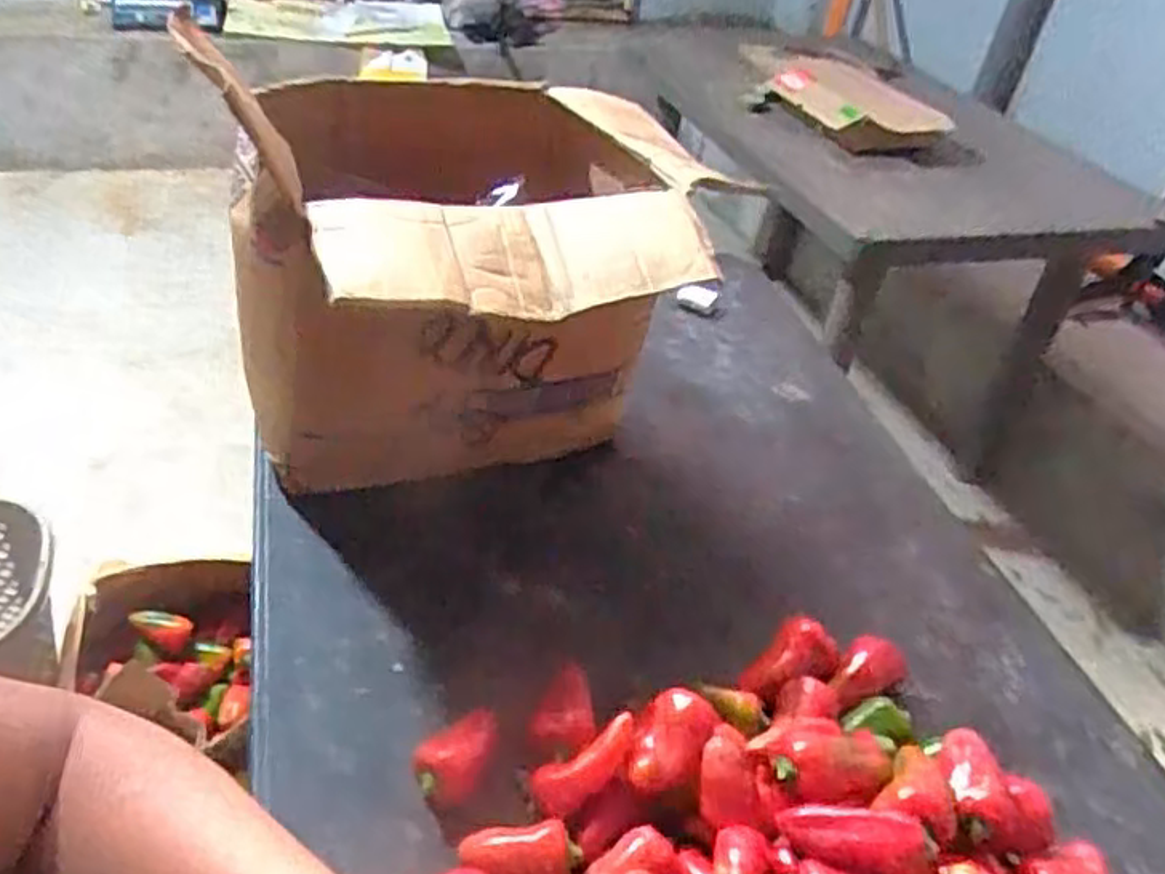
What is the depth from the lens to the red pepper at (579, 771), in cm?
69.9
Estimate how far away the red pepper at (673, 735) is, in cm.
71.5
